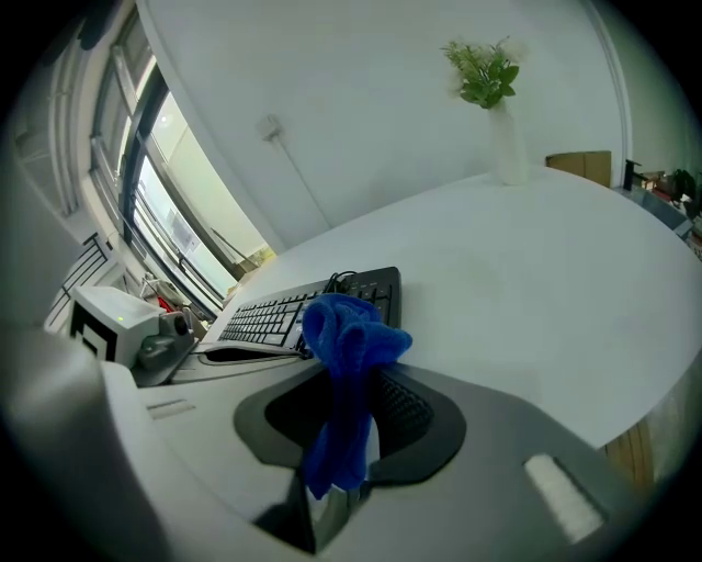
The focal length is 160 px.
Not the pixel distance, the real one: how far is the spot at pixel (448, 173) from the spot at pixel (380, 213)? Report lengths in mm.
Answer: ~349 mm
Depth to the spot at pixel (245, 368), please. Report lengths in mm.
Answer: ~96 mm
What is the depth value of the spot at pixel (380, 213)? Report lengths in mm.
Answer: ~514 mm
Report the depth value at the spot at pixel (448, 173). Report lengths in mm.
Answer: ~538 mm
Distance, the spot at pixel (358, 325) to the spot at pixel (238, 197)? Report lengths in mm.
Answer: ~942 mm
